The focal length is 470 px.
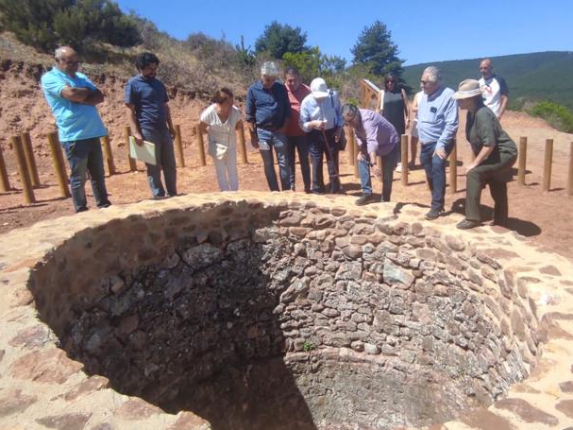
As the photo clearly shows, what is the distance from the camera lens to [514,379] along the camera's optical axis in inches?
122

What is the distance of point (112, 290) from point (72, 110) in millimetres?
1714

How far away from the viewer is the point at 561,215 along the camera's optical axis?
18.2 feet

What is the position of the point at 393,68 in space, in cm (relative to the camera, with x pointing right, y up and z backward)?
(817, 1120, -3597)

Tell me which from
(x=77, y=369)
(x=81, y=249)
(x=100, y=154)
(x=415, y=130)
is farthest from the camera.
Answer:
(x=415, y=130)

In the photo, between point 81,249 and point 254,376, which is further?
point 254,376

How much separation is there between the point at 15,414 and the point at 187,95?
39.4ft

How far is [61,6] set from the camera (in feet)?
47.9

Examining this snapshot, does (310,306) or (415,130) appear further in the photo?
(415,130)

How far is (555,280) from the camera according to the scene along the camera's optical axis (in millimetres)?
3000

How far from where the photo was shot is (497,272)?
3.35 meters

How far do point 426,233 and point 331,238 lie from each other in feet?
3.21

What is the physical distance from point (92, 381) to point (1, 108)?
38.8 ft

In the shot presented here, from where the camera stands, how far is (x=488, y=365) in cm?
361

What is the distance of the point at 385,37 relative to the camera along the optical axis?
125ft

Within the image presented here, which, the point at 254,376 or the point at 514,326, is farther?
the point at 254,376

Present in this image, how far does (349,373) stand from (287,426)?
2.97 ft

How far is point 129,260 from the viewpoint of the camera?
4.31 metres

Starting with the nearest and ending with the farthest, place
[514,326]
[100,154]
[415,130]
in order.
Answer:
[514,326], [100,154], [415,130]

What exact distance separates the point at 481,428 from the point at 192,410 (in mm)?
3646

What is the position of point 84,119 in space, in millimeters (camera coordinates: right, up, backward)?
(-1899, 896, -4463)

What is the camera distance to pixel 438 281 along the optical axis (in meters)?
4.06

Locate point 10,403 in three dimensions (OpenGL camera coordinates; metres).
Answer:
(-1.15, -0.79, -1.99)
